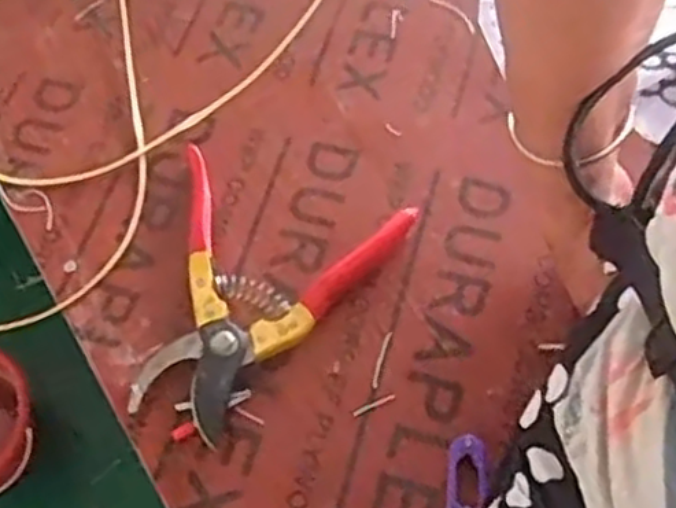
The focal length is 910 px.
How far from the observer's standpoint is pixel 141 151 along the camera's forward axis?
601 mm

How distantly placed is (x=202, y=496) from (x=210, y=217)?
0.17 m

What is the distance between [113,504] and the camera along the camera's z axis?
1174 mm

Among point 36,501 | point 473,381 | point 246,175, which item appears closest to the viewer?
point 473,381

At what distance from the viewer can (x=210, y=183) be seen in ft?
1.94

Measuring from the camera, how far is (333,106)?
625 millimetres

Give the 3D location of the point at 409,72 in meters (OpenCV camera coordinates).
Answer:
(0.050, -0.127, 0.633)

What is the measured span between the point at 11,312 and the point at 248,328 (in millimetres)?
913

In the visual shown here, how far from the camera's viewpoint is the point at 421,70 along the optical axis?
2.078 ft

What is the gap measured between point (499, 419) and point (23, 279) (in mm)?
1002

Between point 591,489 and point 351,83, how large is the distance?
0.37m

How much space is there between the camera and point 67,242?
582 mm

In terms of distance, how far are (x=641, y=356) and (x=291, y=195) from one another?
0.30 m

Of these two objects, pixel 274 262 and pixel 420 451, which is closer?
pixel 420 451

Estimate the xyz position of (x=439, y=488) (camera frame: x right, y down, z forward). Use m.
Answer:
(0.055, 0.128, 0.505)

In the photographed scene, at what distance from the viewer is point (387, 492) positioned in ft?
1.66

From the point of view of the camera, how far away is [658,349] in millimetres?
335

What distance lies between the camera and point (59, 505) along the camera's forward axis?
118.2cm

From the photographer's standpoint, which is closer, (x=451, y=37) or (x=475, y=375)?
(x=475, y=375)

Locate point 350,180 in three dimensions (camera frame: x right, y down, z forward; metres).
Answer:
(0.008, -0.049, 0.597)

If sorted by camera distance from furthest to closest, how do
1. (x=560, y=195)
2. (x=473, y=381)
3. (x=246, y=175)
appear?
(x=246, y=175)
(x=473, y=381)
(x=560, y=195)

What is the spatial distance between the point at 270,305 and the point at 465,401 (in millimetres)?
128
